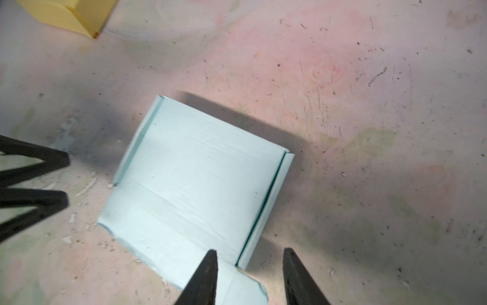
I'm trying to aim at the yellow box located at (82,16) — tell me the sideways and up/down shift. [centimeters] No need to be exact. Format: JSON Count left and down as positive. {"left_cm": 25, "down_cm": -15}
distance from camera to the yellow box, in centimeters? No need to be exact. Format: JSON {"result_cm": 26}
